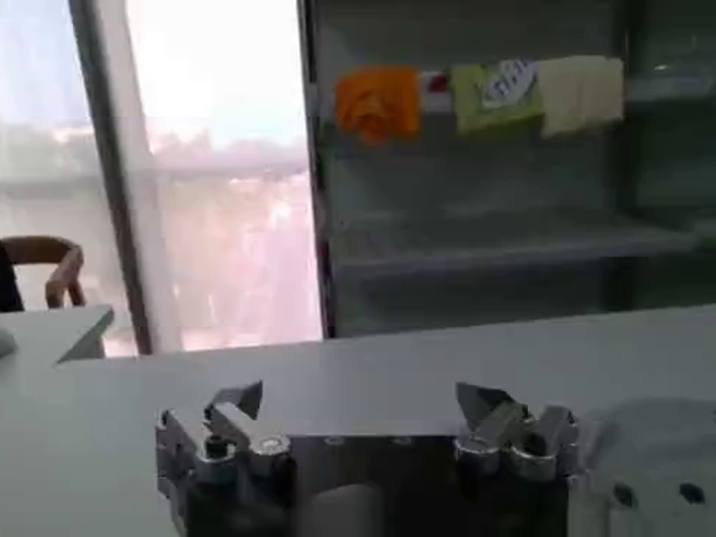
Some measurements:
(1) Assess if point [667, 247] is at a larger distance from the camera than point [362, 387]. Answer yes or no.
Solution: Yes
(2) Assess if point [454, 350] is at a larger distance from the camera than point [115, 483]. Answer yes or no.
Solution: Yes
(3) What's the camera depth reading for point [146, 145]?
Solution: About 5.3 ft.
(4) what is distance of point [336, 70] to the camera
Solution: 4.6 ft.
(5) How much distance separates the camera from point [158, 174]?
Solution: The camera is 5.4 ft from point [158, 174].
